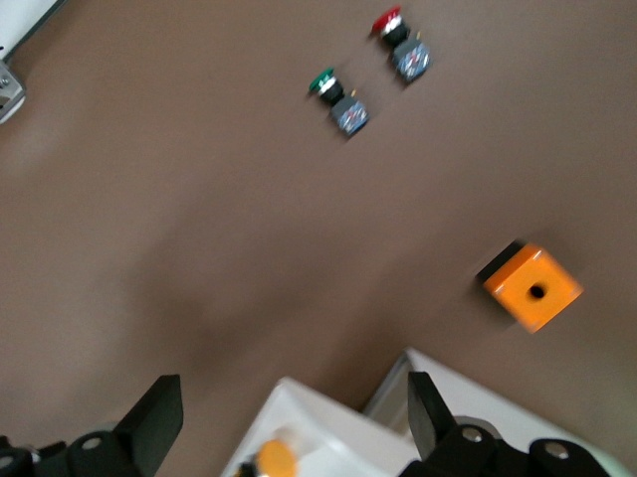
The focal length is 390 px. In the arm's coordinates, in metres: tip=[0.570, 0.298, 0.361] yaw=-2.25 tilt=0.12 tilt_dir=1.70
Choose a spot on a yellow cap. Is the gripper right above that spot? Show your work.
Yellow cap: at (275, 461)
Spot straight below the gripper: (333, 228)
Gap right in the picture ≈ -0.035 m
Gap up in the picture ≈ -0.139 m
Picture right, in the arm's axes = (cos(yaw), sin(yaw)) = (cos(-2.25), sin(-2.25)) = (-0.628, -0.778)
Picture up, in the arm's axes = (-sin(yaw), cos(yaw)) = (0.778, -0.628)
Move = gap right · picture right + gap up · picture up = -0.035 · (-0.628, -0.778) + (-0.139) · (0.778, -0.628) = (-0.086, 0.115) m
Goal = tip + move = (0.570, 0.298) + (-0.086, 0.115) = (0.484, 0.413) m
Distance to move = √((-0.086)² + 0.115²) = 0.144 m
Lined up (within 0.02 m)? 0.144 ≥ 0.02, so no
